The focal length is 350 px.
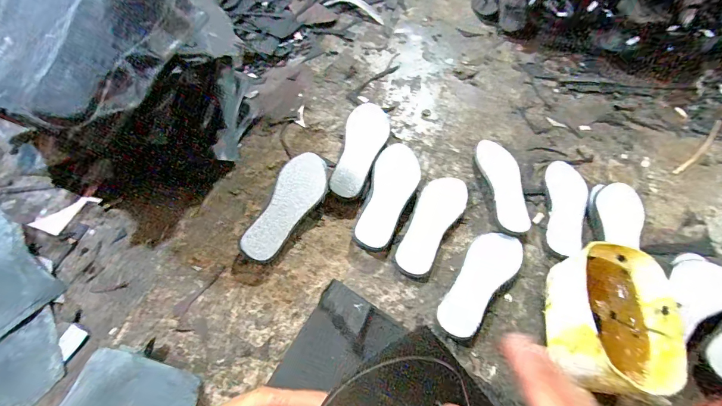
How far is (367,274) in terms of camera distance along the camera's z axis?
61.3 cm

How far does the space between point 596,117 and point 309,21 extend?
78.0 centimetres

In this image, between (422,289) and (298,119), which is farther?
(298,119)

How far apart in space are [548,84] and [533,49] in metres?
0.140

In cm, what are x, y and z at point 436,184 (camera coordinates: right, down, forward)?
(15.1, -3.7, 69.1)

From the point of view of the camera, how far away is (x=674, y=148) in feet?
2.656

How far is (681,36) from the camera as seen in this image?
0.902m

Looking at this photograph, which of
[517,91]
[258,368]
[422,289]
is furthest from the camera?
[517,91]

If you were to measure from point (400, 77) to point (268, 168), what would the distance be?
0.398 meters

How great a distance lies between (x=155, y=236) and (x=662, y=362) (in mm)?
800

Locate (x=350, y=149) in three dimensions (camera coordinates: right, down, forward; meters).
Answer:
(-0.021, -0.107, 0.693)

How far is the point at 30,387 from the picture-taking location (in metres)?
0.499

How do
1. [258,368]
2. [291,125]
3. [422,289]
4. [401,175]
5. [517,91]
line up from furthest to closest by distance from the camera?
1. [517,91]
2. [291,125]
3. [401,175]
4. [422,289]
5. [258,368]

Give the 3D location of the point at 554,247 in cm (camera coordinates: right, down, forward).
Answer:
(36.1, 8.3, 64.4)

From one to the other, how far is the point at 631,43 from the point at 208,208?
1.075 metres

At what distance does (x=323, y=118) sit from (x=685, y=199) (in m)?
0.798

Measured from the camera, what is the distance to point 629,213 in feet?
2.215

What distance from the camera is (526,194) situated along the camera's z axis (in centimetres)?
71.6

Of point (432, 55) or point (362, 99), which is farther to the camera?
point (432, 55)

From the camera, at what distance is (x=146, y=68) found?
42.3 centimetres

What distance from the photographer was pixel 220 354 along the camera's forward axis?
1.725 feet

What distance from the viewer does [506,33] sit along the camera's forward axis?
97.5 centimetres
